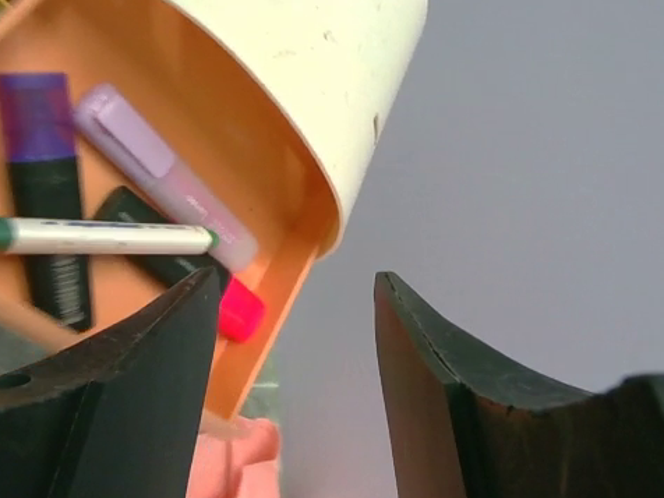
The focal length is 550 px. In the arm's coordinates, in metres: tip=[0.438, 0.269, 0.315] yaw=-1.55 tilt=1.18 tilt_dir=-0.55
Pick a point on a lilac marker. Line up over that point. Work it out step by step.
Lilac marker: pixel (34, 99)
Going straight down, the gripper lands at: (74, 262)
Gap right in the image ≈ -0.020 m
Gap up in the image ≈ 0.061 m
Image right, in the arm's axes = (cos(yaw), sin(yaw)) = (cos(-1.55), sin(-1.55)) = (0.021, -1.000)
Image up, in the arm's axes = (-sin(yaw), cos(yaw)) = (1.000, 0.021)
Move = gap right × image right + gap up × image up = -0.020 × (0.021, -1.000) + 0.061 × (1.000, 0.021) = (0.061, 0.021) m
Target = tip + move = (0.438, 0.269) + (0.061, 0.021) = (0.499, 0.290) m
Length of the move = √(0.061² + 0.021²) = 0.065 m
Lined up to begin with (within 0.02 m)? 0.065 ≥ 0.02, so no
